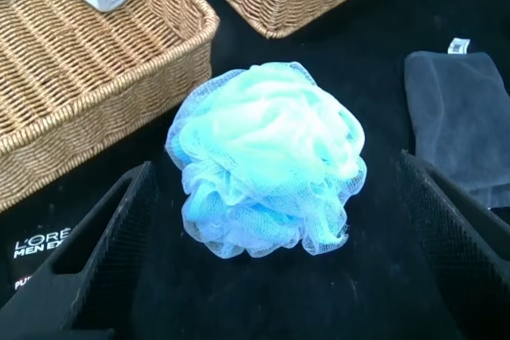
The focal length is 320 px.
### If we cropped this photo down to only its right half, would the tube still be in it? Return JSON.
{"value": "no"}

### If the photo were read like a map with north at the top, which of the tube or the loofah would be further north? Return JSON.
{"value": "the loofah"}

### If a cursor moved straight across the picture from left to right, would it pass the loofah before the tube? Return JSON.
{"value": "no"}

